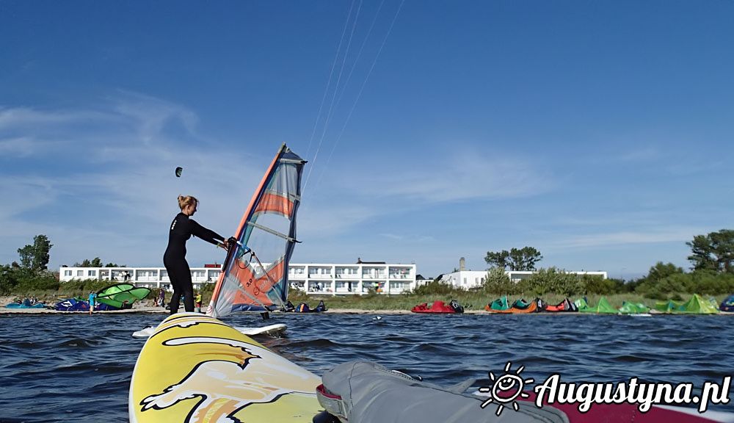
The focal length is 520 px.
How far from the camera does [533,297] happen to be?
31.9 meters

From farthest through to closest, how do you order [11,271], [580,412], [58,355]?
[11,271] → [58,355] → [580,412]

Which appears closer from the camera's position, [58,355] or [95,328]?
[58,355]

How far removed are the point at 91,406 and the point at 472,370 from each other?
10.2 ft

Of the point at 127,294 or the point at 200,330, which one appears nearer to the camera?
the point at 200,330

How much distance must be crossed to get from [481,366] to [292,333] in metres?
4.55

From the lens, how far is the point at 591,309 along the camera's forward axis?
71.4ft

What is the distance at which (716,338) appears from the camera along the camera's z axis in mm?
8773

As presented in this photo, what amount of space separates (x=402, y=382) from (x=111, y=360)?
4.53m

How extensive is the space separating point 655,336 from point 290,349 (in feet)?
20.9

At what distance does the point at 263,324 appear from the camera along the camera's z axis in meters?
10.9

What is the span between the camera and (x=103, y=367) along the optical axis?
4824 mm

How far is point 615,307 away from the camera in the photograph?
83.0 ft

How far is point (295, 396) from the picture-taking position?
2.50 metres

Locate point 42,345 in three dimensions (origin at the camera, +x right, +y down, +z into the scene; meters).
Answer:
(-4.27, 1.76, 6.86)

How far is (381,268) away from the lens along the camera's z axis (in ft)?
230

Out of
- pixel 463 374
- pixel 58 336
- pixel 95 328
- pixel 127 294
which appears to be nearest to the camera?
pixel 463 374

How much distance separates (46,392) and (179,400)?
2.06 metres

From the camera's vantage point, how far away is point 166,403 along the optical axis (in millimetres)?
2393

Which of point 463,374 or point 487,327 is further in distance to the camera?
point 487,327

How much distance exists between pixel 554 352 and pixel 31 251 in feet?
276

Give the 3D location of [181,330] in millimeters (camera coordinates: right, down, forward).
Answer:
(-1279, 823, 3592)

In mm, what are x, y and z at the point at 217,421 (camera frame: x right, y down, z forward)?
(-597, 840, 2080)
